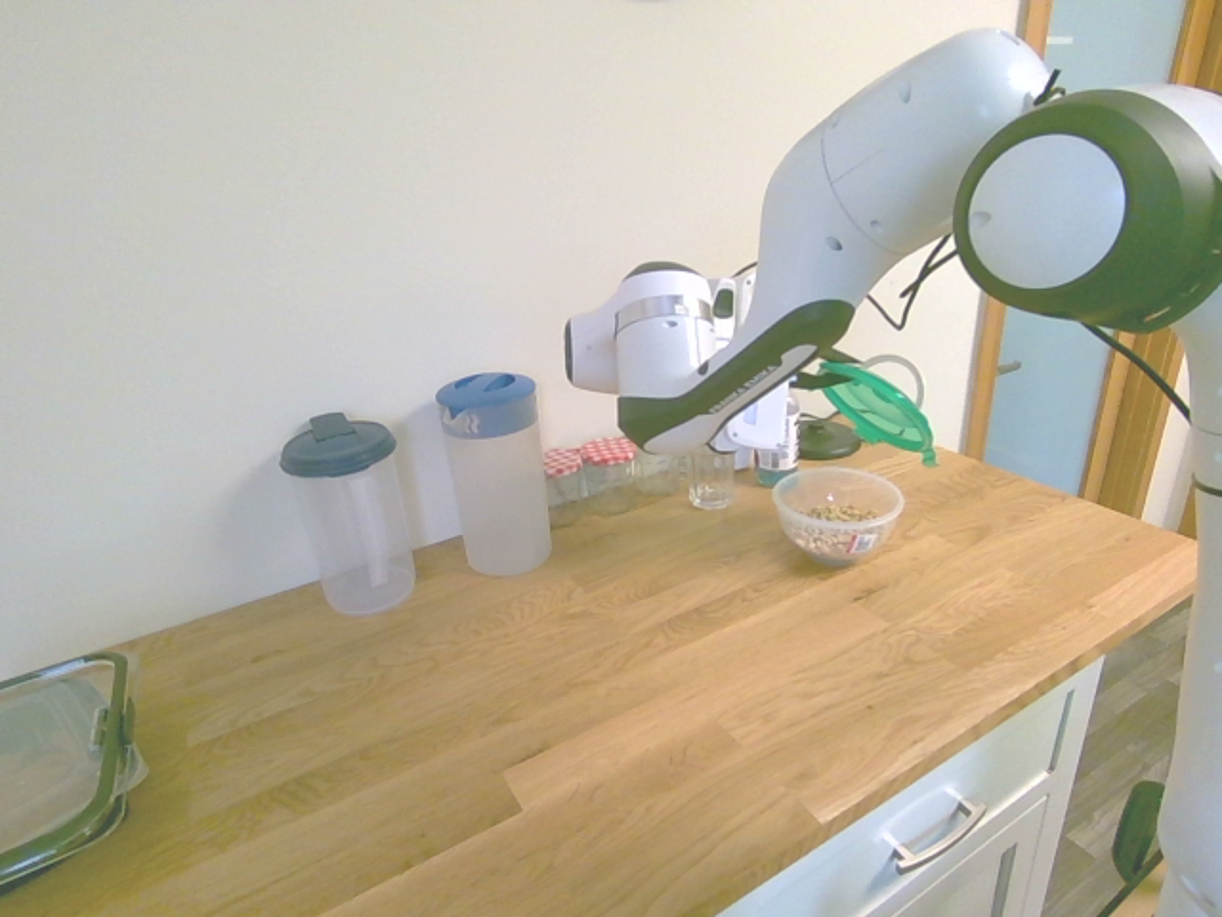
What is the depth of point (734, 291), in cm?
79.5
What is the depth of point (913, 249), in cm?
49.6
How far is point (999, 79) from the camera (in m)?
0.407
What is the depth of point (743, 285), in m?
0.804
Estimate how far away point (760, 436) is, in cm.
84.9
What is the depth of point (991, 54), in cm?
41.0
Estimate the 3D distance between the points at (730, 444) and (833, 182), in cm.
40.7
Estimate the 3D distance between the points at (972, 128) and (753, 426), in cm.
45.7
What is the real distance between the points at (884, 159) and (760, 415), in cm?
41.9
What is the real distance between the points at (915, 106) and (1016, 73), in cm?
5.2
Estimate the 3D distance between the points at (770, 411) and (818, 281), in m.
0.335
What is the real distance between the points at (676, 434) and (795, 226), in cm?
21.8
